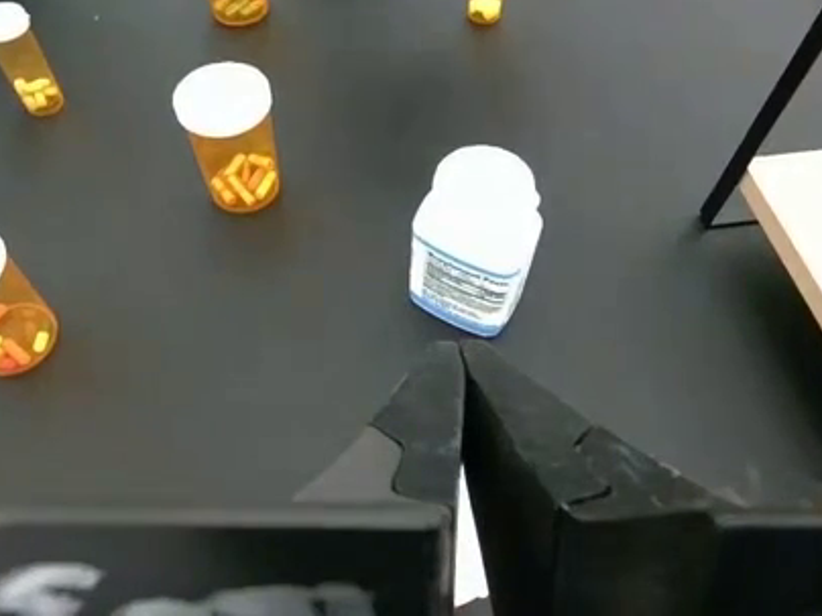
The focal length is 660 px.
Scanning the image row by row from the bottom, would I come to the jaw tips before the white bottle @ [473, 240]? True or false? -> true
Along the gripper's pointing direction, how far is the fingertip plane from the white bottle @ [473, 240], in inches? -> 5.9 in
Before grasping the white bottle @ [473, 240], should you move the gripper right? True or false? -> true
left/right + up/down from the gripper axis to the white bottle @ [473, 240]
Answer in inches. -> 0.8 in to the right, 1.2 in down
